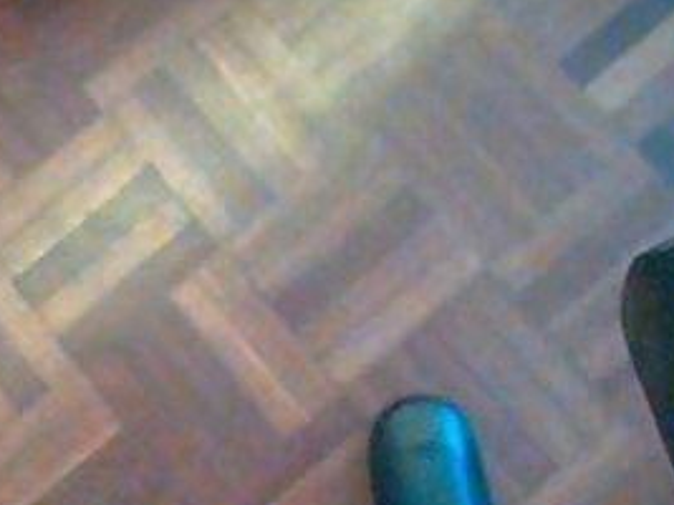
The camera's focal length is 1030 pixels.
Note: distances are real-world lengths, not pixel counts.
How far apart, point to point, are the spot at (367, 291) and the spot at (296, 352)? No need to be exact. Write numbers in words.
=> Six centimetres.
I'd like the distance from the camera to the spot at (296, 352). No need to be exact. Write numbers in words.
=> Sixty-eight centimetres.
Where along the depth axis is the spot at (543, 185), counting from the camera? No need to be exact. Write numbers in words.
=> Sixty-nine centimetres.
